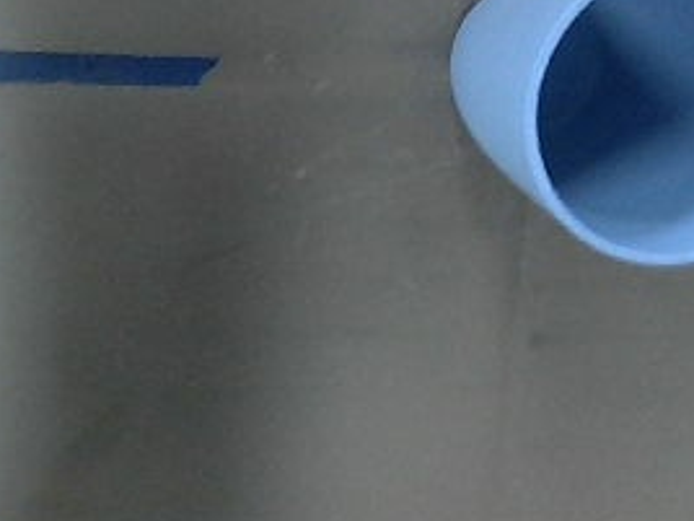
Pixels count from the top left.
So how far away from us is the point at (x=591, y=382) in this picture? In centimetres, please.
43.8 cm
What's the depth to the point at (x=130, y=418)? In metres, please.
0.410 m
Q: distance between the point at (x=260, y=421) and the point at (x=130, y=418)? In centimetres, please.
4.4 cm
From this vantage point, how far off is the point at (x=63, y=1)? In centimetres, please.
36.6 cm
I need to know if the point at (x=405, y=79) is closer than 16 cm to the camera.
Nope
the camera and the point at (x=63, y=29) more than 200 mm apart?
Yep
